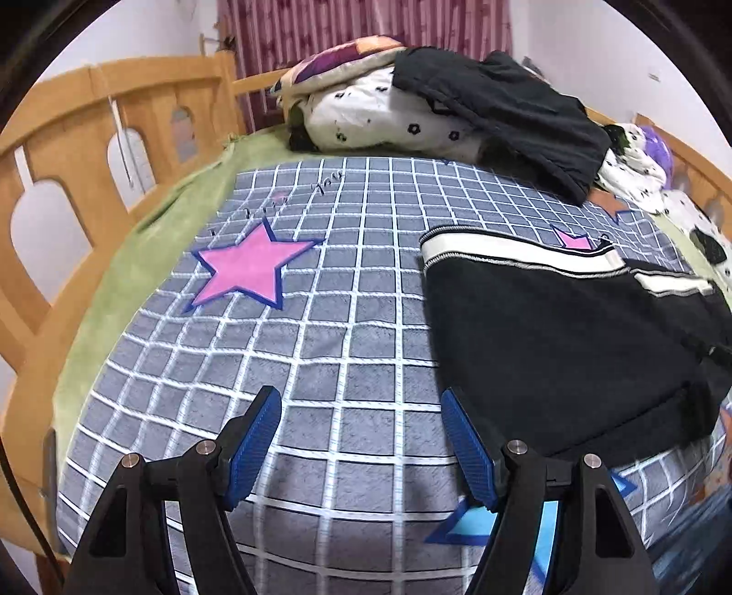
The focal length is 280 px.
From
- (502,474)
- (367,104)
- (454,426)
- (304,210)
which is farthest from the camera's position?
(367,104)

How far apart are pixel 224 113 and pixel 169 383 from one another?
0.982m

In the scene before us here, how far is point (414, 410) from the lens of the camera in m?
0.187

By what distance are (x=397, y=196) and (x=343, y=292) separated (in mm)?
228

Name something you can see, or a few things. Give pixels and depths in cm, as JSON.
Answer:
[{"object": "dark garment", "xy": [503, 105], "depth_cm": 37.6}, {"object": "pink star", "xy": [249, 268], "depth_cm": 30.9}]

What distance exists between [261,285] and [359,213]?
17.7 cm

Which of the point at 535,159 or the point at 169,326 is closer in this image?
the point at 169,326

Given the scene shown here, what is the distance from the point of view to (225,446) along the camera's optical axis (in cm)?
7.2

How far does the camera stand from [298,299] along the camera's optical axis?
272 millimetres

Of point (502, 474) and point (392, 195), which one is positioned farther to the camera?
point (392, 195)

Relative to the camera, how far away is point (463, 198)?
0.408m

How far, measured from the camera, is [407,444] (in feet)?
0.561

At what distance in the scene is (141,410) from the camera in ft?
0.593

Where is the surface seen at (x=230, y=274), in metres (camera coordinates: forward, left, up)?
(0.305, 0.154, 0.051)

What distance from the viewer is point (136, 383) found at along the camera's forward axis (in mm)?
198

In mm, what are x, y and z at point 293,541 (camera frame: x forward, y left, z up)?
(125, 40, -133)

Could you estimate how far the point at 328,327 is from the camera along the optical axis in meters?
0.246

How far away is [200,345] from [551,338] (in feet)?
1.004
